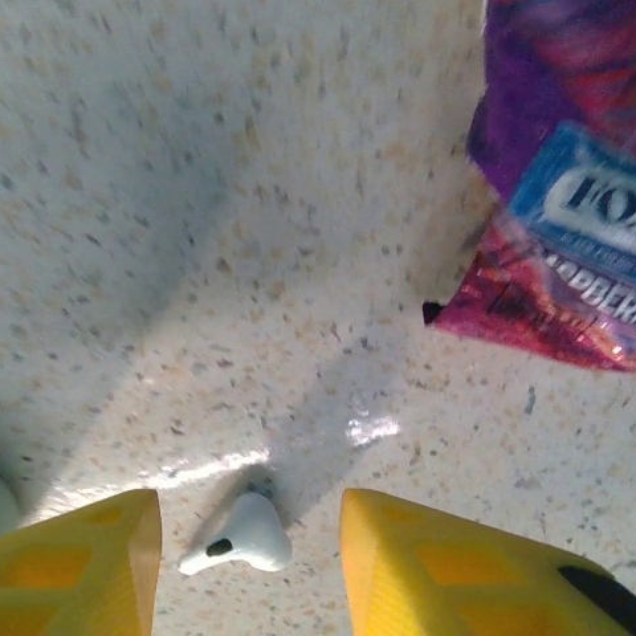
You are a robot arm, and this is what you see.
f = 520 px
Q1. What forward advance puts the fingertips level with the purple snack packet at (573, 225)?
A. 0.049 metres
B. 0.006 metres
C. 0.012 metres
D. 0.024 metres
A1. D

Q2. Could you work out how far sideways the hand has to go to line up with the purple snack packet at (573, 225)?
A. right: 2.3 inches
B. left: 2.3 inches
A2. A

